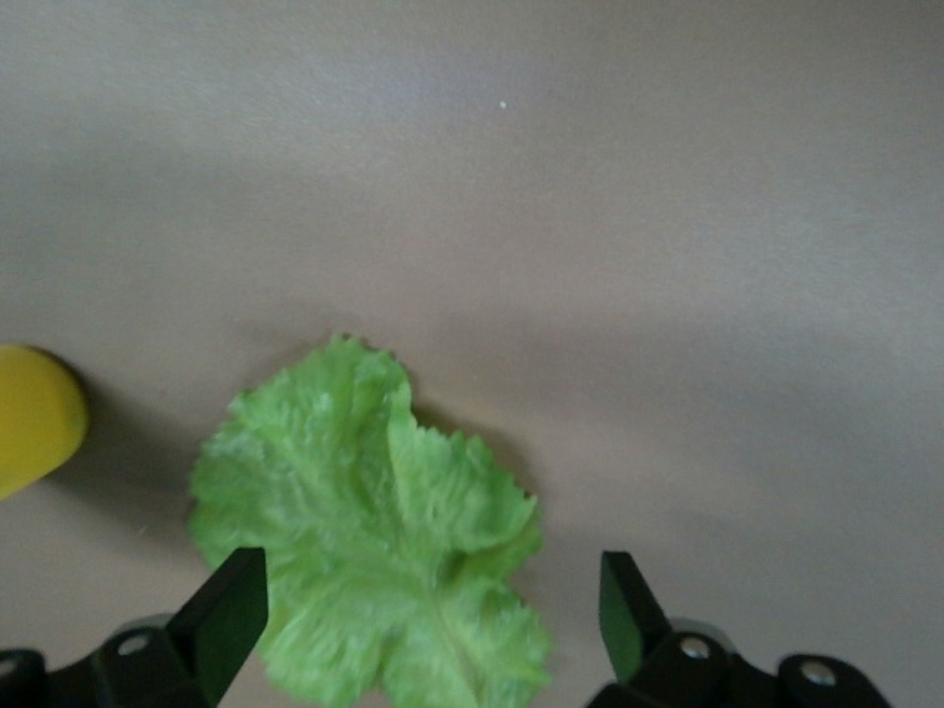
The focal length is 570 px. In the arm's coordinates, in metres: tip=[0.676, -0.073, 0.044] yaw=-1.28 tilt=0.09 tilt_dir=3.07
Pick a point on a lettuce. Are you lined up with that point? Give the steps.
Lettuce: pixel (391, 527)
Where the gripper would land: (444, 524)
Offset right in the picture ≈ -0.019 m
Offset up in the picture ≈ -0.003 m
Picture right, in the arm's axes = (cos(yaw), sin(yaw)) = (cos(-1.28), sin(-1.28)) = (0.287, -0.958)
Picture up, in the arm's axes = (-sin(yaw), cos(yaw)) = (0.958, 0.287)
Move = offset right * picture right + offset up * picture up = -0.019 * (0.287, -0.958) + (-0.003) * (0.958, 0.287) = (-0.008, 0.017) m
New position = tip + move = (0.676, -0.073) + (-0.008, 0.017) = (0.668, -0.056) m
Distance to move = sqrt((-0.008)^2 + 0.017^2) = 0.019 m
Lined up (within 0.02 m)? 0.019 < 0.02, so yes
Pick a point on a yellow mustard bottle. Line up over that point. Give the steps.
Yellow mustard bottle: pixel (44, 413)
Where the gripper would land: (444, 524)
Offset right in the picture ≈ -0.128 m
Offset up in the picture ≈ 0.039 m
Picture right, in the arm's axes = (cos(yaw), sin(yaw)) = (cos(-1.28), sin(-1.28)) = (0.287, -0.958)
Picture up, in the arm's axes = (-sin(yaw), cos(yaw)) = (0.958, 0.287)
Move = offset right * picture right + offset up * picture up = -0.128 * (0.287, -0.958) + 0.039 * (0.958, 0.287) = (0.001, 0.134) m
New position = tip + move = (0.676, -0.073) + (0.001, 0.134) = (0.677, 0.061) m
Distance to move = sqrt(0.001^2 + 0.134^2) = 0.134 m
Lined up before moving (within 0.02 m)? 0.134 >= 0.02, so no
